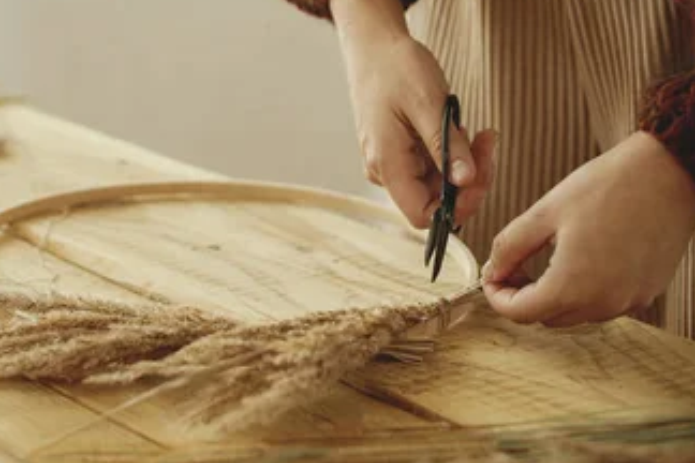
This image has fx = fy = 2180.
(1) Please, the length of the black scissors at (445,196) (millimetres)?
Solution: 106 millimetres.
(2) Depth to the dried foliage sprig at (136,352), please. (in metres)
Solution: 1.157 metres.
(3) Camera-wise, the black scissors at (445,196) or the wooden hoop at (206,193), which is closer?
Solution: The black scissors.
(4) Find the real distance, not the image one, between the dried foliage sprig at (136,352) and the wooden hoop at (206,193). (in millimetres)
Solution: 344 millimetres.
